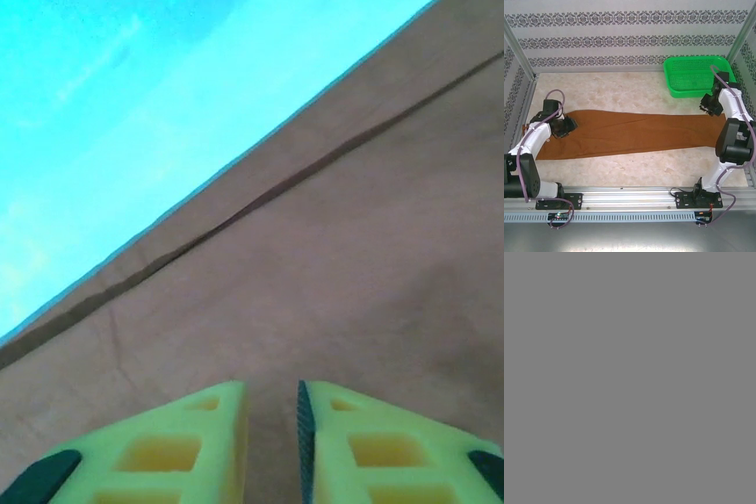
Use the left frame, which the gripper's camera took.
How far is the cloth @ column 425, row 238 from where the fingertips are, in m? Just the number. 0.116
